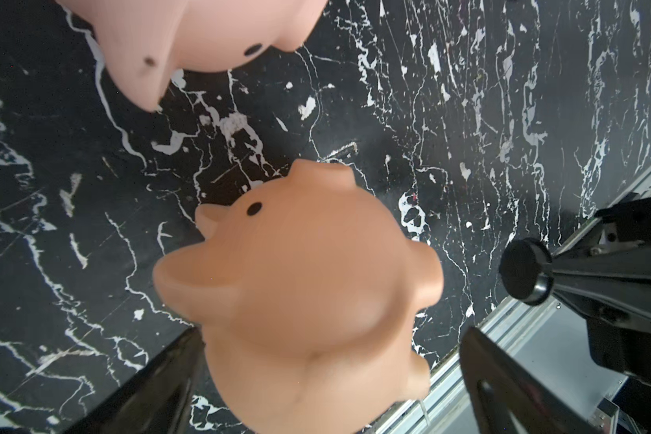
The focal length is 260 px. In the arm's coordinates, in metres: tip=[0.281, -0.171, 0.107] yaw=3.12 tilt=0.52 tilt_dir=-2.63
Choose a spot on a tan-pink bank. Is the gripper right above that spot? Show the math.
Tan-pink bank: at (305, 283)
Going straight down, the gripper lands at: (334, 342)
Offset right in the picture ~ -0.007 m
Offset up in the picture ~ 0.019 m
Picture right, in the arm's axes = (cos(yaw), sin(yaw)) = (cos(3.12), sin(3.12)) = (-1.000, 0.022)
Picture up, in the arm's axes = (-sin(yaw), cos(yaw)) = (-0.022, -1.000)
Move = offset right * picture right + offset up * picture up = -0.007 * (-1.000, 0.022) + 0.019 * (-0.022, -1.000) = (0.007, -0.019) m
Target = tip + move = (0.281, -0.171) + (0.007, -0.019) = (0.288, -0.190) m
Length of the move = sqrt(0.007**2 + (-0.019)**2) = 0.02025 m
Lined up (within 0.02 m)? 0.02025 >= 0.02, so no
